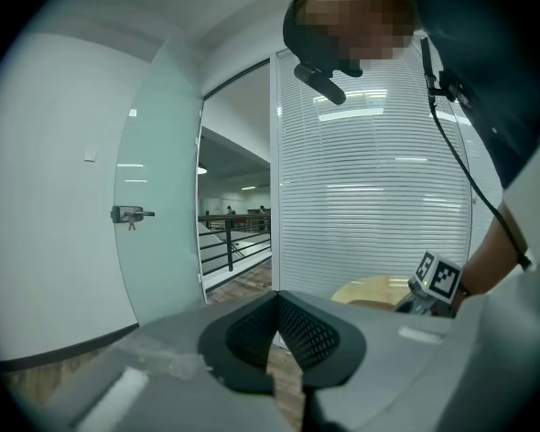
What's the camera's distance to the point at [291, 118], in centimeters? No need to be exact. 77 cm
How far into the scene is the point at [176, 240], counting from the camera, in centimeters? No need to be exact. 104 cm
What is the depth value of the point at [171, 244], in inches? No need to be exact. 39 in
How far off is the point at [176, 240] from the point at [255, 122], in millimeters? 2585 mm
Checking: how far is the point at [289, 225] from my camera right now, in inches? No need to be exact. 31 in
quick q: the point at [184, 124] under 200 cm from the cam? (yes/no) yes
